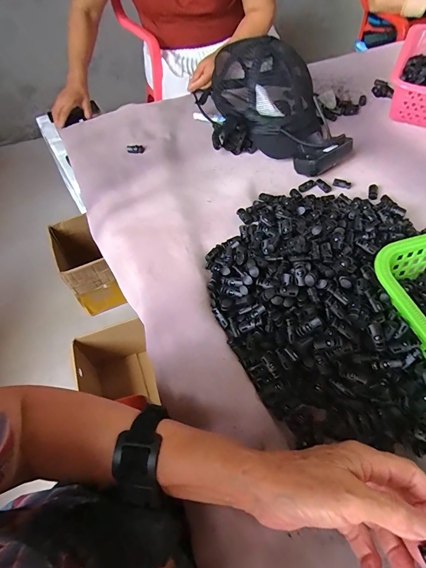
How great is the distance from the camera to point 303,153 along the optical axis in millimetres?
526

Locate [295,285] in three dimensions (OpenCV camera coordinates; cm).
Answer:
(9.0, 0.2, 34.9)

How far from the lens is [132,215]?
46.1 cm

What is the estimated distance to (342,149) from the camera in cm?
52.0

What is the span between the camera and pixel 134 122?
57.4 cm

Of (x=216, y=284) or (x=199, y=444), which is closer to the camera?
(x=199, y=444)

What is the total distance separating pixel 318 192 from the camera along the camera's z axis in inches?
19.91

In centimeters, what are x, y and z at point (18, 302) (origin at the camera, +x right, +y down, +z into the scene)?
(-65.0, 6.1, 107.2)

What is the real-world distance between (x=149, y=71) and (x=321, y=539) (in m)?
1.157

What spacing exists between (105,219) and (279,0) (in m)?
1.723

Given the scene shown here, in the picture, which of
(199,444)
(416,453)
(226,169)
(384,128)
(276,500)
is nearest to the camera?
(276,500)

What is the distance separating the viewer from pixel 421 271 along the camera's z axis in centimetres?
37.6

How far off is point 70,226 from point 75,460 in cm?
72.8

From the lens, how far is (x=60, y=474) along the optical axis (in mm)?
273

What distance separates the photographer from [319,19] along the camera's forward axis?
157.9cm

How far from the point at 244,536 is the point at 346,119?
0.687 meters

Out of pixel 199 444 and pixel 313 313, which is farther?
pixel 313 313

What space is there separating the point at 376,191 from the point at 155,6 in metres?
0.822

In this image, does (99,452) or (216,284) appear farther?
(216,284)

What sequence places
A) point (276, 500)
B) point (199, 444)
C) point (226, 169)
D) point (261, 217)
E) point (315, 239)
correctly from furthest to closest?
1. point (226, 169)
2. point (261, 217)
3. point (315, 239)
4. point (199, 444)
5. point (276, 500)

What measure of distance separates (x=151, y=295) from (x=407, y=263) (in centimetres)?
30.0

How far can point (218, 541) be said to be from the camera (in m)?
0.273

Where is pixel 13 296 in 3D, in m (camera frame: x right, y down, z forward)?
(-0.670, 0.042, 1.080)
